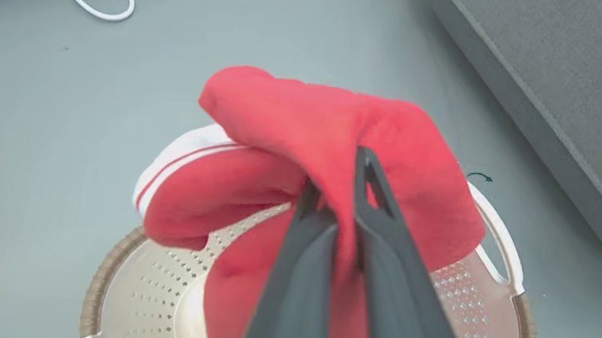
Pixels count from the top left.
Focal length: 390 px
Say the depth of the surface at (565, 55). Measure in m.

~0.326m

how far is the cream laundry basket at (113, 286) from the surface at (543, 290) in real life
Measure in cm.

~44.1cm

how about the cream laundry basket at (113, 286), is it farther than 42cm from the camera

no

